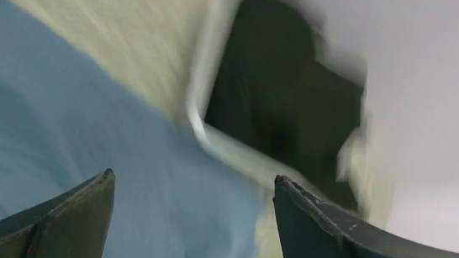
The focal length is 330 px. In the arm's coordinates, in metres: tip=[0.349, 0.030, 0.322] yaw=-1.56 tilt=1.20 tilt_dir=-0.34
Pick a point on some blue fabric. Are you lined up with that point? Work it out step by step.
Blue fabric: pixel (57, 114)
Going straight down, the gripper lands at: (33, 190)
Error right in the image ≈ 0.017 m
Error up in the image ≈ 0.090 m
Image right, in the arm's axes = (cos(yaw), sin(yaw)) = (cos(-1.56), sin(-1.56)) = (0.011, -1.000)
Image up, in the arm's axes = (-sin(yaw), cos(yaw)) = (1.000, 0.011)
Move = error right * image right + error up * image up = 0.017 * (0.011, -1.000) + 0.090 * (1.000, 0.011) = (0.090, -0.016) m
New position = tip + move = (0.349, 0.030) + (0.090, -0.016) = (0.439, 0.014) m
Length of the move = sqrt(0.090^2 + (-0.016)^2) = 0.091 m
Lined up (within 0.02 m)? 0.091 >= 0.02, so no
